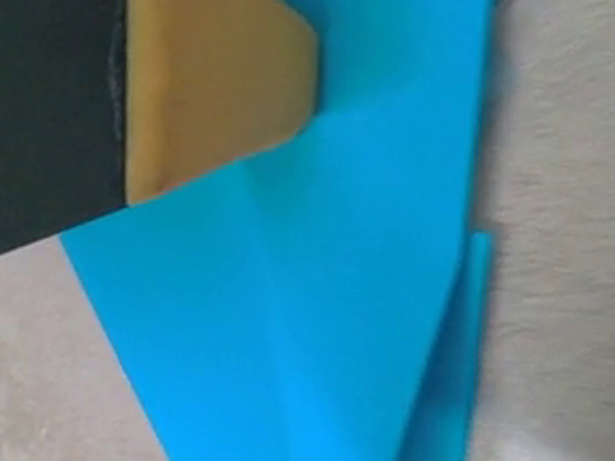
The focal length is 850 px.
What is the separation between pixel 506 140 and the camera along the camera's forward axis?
118mm

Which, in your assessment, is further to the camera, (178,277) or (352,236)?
(178,277)

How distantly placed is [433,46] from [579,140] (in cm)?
2.5

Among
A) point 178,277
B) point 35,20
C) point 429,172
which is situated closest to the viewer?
point 35,20

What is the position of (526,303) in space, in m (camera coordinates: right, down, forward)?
(0.029, 0.010, 0.117)

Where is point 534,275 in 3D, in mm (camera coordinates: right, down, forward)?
(30, 6, 116)

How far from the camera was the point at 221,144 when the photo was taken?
0.382ft

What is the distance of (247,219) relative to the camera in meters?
0.147

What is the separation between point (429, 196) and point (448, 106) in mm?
13

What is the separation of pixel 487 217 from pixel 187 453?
0.247 feet

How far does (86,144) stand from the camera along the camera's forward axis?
103mm

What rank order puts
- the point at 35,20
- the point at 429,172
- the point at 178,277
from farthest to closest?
the point at 178,277 → the point at 429,172 → the point at 35,20

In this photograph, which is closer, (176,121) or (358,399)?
(176,121)

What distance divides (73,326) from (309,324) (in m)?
0.065

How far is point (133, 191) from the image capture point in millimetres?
105

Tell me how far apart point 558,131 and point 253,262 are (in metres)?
0.055

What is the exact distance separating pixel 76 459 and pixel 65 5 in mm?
114

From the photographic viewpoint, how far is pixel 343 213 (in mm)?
134

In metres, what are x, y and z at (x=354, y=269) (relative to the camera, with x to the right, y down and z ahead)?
(0.007, 0.006, 0.133)

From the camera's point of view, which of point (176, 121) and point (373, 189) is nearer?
point (176, 121)

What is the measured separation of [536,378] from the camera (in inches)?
4.56

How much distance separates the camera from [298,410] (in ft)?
0.460

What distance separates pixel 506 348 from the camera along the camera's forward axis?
0.389 feet
